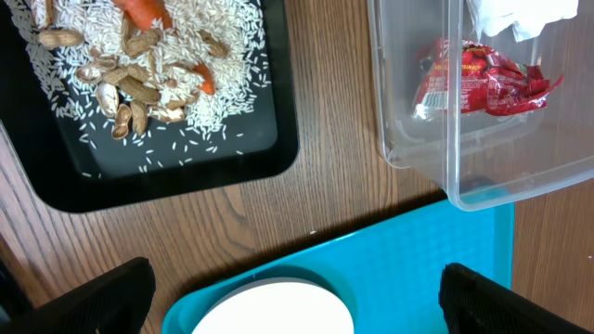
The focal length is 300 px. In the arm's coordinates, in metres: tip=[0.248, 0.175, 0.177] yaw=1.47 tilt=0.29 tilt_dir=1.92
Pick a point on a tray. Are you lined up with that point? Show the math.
Tray: pixel (85, 179)
Going straight down, the gripper lands at: (243, 139)
Offset right in the image ≈ -0.130 m
Offset up in the image ≈ -0.027 m
Image right, in the arm's axes = (cos(yaw), sin(yaw)) = (cos(1.47), sin(1.47)) = (0.101, 0.995)
Image up, in the arm's axes = (-sin(yaw), cos(yaw)) = (-0.995, 0.101)
Move = offset right * image right + offset up * image up = -0.130 * (0.101, 0.995) + (-0.027) * (-0.995, 0.101) = (0.014, -0.132) m
Goal = tip + move = (0.248, 0.175) + (0.014, -0.132) = (0.262, 0.043) m
Length of the move = sqrt(0.014^2 + (-0.132)^2) = 0.133 m
Lined up (within 0.02 m)? 0.133 >= 0.02, so no
